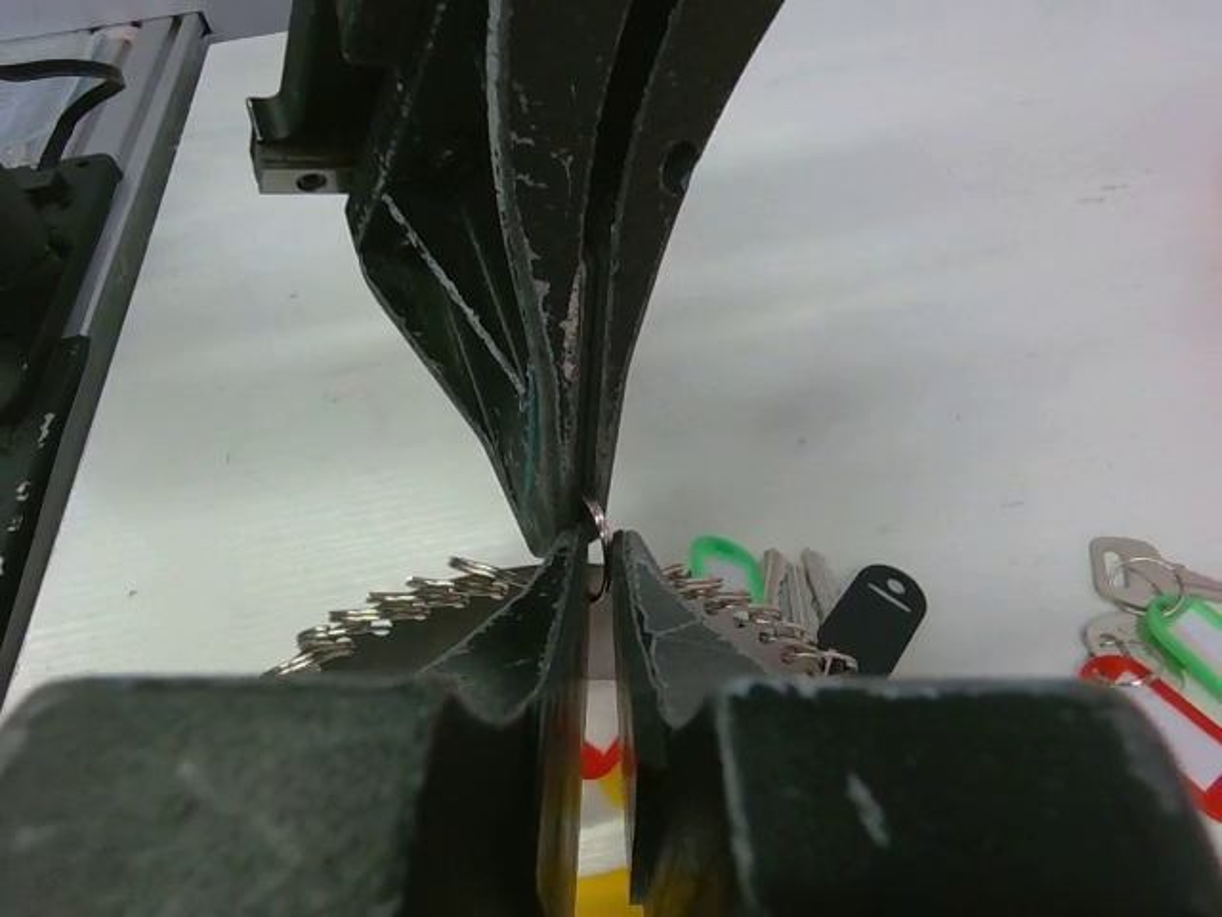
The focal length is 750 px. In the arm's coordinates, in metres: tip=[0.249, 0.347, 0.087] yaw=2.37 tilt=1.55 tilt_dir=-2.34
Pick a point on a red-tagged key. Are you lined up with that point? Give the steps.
Red-tagged key: at (1190, 734)
Where the gripper would land if lowered straight down: (615, 687)
Gap right in the image ≈ 0.030 m
Gap up in the image ≈ -0.068 m
Image right, in the arm's axes = (cos(yaw), sin(yaw)) = (cos(2.37), sin(2.37)) = (-0.717, 0.697)
Image up, in the arm's axes = (-sin(yaw), cos(yaw)) = (-0.697, -0.717)
Move = gap right · image right + gap up · image up = 0.030 · (-0.717, 0.697) + (-0.068) · (-0.697, -0.717) = (0.026, 0.070) m
New position = tip + move = (0.249, 0.347) + (0.026, 0.070) = (0.275, 0.417) m
Distance to move = √(0.026² + 0.070²) = 0.075 m
Lined up (within 0.02 m)? 0.075 ≥ 0.02, so no
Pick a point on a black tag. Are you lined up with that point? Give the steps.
Black tag: at (871, 625)
Where the gripper would land if lowered straight down: (615, 687)
Gap right in the image ≈ 0.074 m
Gap up in the image ≈ 0.015 m
Image right, in the arm's axes = (cos(yaw), sin(yaw)) = (cos(2.37), sin(2.37)) = (-0.717, 0.697)
Image up, in the arm's axes = (-sin(yaw), cos(yaw)) = (-0.697, -0.717)
Move = gap right · image right + gap up · image up = 0.074 · (-0.717, 0.697) + 0.015 · (-0.697, -0.717) = (-0.064, 0.041) m
New position = tip + move = (0.249, 0.347) + (-0.064, 0.041) = (0.185, 0.388) m
Distance to move = √((-0.064)² + 0.041²) = 0.076 m
Lined up (within 0.02 m)? 0.076 ≥ 0.02, so no
